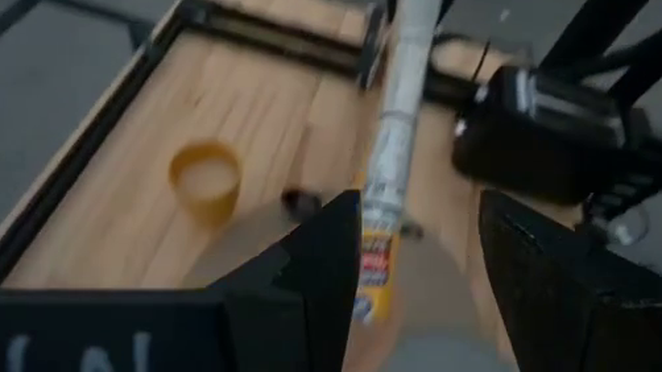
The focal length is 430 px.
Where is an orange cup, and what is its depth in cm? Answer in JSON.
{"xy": [205, 168], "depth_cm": 50.6}
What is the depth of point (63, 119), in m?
1.50
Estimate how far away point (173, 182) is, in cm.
47.4
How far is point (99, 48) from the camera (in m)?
1.73
